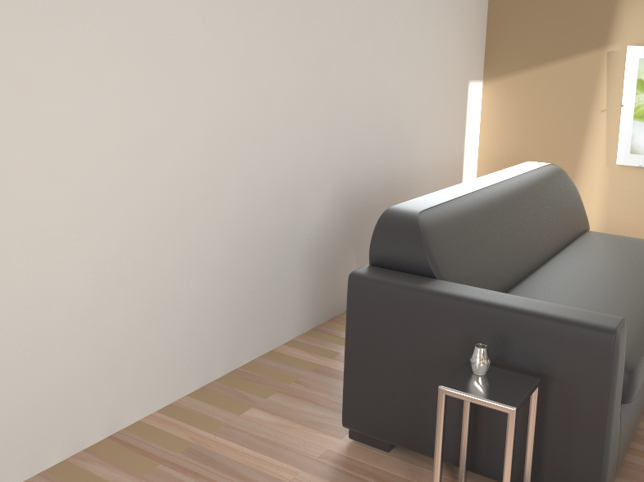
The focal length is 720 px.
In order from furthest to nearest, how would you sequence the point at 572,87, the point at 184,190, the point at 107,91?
the point at 572,87, the point at 184,190, the point at 107,91

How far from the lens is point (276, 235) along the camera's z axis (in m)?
3.43

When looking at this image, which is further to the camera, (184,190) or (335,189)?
(335,189)

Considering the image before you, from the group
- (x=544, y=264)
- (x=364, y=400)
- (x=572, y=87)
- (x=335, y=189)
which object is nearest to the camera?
(x=364, y=400)

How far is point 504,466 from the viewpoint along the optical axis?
6.87ft

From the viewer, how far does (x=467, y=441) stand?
2.39m

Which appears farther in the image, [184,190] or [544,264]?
[544,264]

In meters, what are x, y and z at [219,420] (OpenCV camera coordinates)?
(-0.40, 0.69, 2.88)

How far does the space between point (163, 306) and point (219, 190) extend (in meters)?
0.53

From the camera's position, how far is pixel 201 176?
291cm

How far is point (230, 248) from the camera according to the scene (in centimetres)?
316

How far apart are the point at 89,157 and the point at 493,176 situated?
80.6 inches

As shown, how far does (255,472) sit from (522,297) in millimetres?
1077

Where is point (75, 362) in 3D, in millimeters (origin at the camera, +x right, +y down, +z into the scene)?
(-850, 415, 2534)

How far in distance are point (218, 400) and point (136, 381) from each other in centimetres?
38

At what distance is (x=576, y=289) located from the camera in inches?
121

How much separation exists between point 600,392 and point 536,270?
1.19m

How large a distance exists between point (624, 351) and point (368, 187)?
6.87 feet

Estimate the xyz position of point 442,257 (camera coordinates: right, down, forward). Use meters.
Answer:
(0.44, 0.06, 2.64)

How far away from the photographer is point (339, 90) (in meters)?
3.69

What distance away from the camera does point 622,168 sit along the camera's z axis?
5020 millimetres

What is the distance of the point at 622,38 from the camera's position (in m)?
4.84

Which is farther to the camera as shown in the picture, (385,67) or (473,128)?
(473,128)
